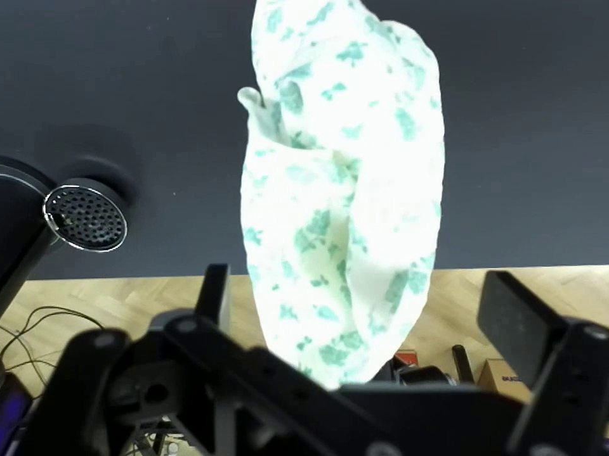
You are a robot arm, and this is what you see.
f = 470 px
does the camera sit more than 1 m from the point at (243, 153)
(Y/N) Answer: N
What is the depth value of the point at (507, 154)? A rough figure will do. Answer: 0.47 m from the camera.
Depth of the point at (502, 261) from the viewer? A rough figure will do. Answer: That's 0.56 m.
